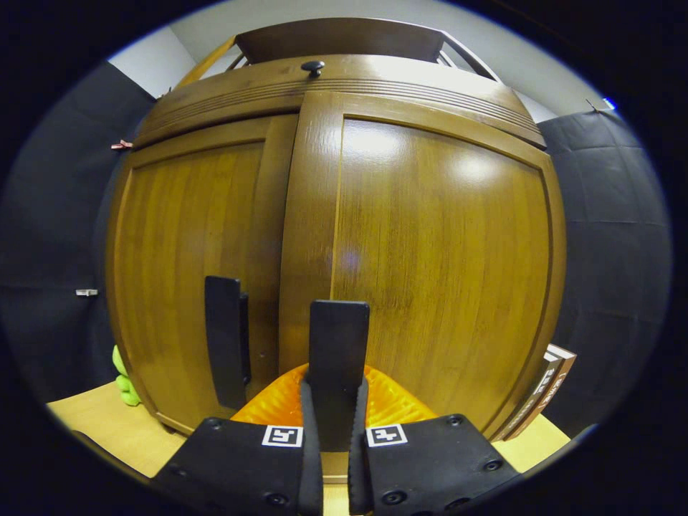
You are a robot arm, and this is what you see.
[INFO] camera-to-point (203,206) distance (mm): 183
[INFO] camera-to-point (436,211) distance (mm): 157
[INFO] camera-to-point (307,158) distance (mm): 149
